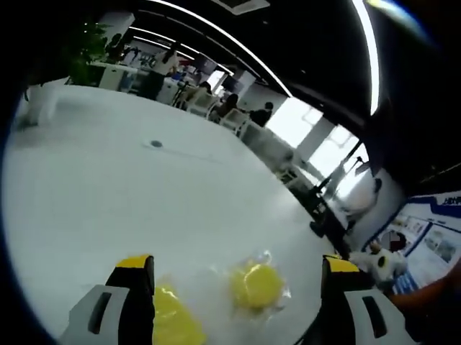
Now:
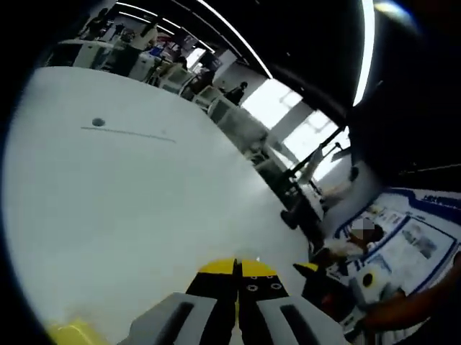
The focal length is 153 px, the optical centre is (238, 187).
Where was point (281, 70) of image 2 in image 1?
[299, 88]
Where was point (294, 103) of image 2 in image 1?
[316, 120]
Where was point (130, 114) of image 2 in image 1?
[177, 138]
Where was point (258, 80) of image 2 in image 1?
[279, 99]
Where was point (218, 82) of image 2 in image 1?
[240, 104]
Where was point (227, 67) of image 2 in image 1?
[248, 88]
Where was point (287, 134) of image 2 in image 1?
[312, 151]
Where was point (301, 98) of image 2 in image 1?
[322, 114]
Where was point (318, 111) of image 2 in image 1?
[339, 126]
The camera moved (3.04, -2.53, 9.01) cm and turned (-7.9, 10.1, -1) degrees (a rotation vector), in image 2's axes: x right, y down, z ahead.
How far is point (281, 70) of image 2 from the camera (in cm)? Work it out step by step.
In image 1: (299, 88)
Lens distortion: too large to triangulate
Estimated depth ≈ 330.2 cm
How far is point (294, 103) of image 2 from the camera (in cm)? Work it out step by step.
In image 1: (316, 120)
Lens distortion: too large to triangulate
Estimated depth ≈ 411.2 cm
